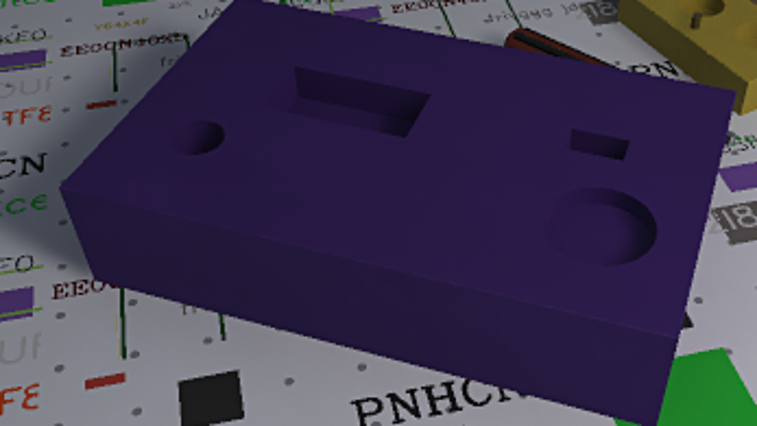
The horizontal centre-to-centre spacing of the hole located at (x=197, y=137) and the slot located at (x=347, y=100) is 2 in.
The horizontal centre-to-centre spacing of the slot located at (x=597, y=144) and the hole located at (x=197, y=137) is 6 in.
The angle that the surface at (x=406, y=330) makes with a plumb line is 0°.
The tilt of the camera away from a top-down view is 48°.
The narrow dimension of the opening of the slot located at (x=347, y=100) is 1 in.
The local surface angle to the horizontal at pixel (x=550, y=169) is 0°.
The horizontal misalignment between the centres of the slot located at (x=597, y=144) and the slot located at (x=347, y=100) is 4 in.
